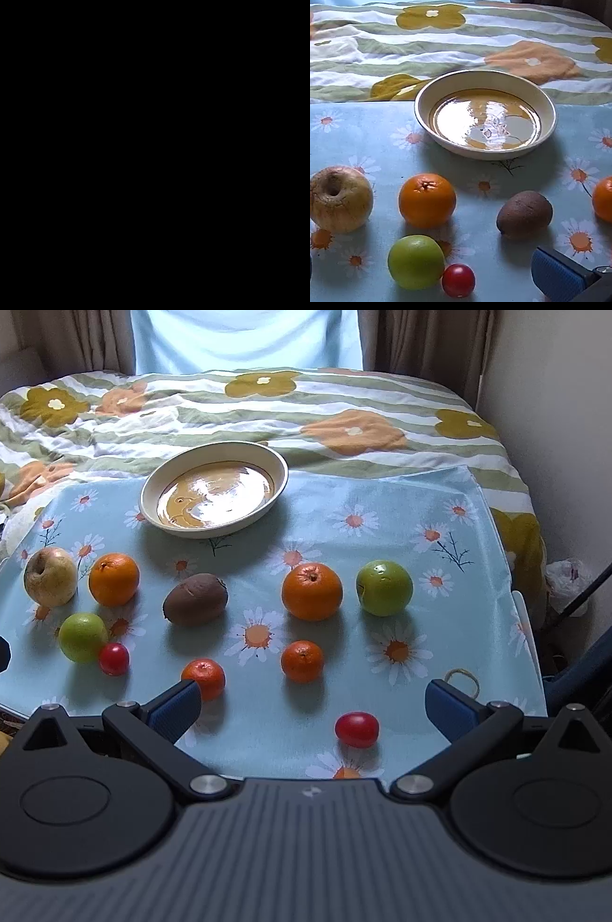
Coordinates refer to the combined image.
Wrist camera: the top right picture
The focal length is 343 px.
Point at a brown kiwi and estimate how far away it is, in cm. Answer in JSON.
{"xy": [524, 213], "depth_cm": 33.2}
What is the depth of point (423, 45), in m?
1.064
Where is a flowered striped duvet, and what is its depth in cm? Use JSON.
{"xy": [353, 52], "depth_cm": 106.8}
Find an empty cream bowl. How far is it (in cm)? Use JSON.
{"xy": [485, 114], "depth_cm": 49.3}
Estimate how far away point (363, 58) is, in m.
1.040
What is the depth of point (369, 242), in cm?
35.8
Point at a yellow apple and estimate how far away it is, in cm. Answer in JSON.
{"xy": [338, 199], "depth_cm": 33.0}
